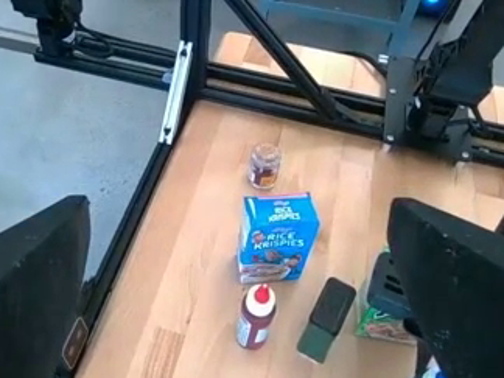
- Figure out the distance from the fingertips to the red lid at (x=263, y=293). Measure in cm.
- It measures 40.7 cm.
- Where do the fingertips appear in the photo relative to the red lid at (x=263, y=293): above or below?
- The fingertips appear above the red lid at (x=263, y=293) in the photo.
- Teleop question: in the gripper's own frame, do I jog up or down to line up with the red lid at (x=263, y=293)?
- It's down in the gripper's frame.
